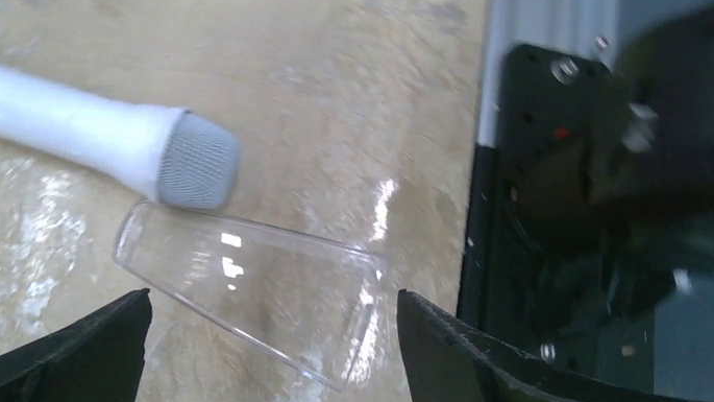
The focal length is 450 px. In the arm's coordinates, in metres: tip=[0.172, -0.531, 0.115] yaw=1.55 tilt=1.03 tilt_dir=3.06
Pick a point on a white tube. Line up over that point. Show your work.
White tube: at (100, 132)
Where the gripper would land: (259, 301)
Offset right in the picture ≈ -0.077 m
Offset up in the picture ≈ 0.075 m
Picture right, in the arm's axes = (cos(yaw), sin(yaw)) = (cos(1.55), sin(1.55)) = (0.021, 1.000)
Picture up, in the arm's axes = (-sin(yaw), cos(yaw)) = (-1.000, 0.021)
Move = offset right × picture right + offset up × picture up = -0.077 × (0.021, 1.000) + 0.075 × (-1.000, 0.021) = (-0.077, -0.075) m
New position = tip + move = (0.172, -0.531) + (-0.077, -0.075) = (0.095, -0.606) m
Length of the move = √((-0.077)² + (-0.075)²) = 0.107 m
Already lined up (within 0.02 m)? 0.107 ≥ 0.02, so no
